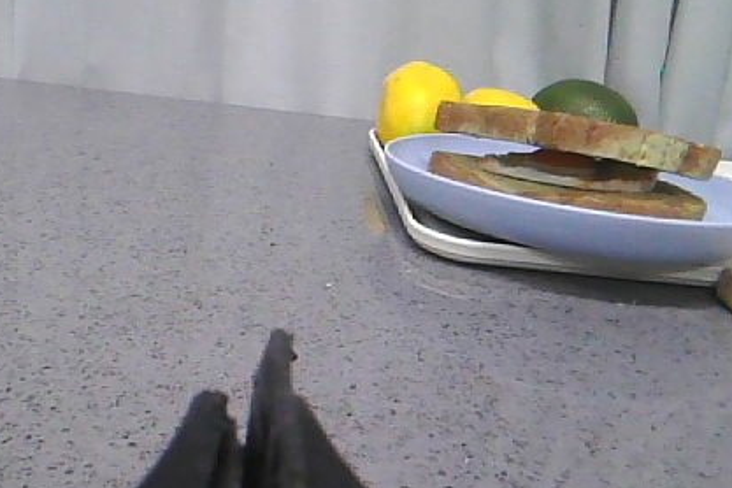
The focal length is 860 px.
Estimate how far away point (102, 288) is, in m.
0.383
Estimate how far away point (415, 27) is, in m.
0.753
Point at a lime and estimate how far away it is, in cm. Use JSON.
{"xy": [585, 97], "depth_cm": 63.6}
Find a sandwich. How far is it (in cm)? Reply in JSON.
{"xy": [590, 162], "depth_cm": 48.9}
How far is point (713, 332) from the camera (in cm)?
40.8
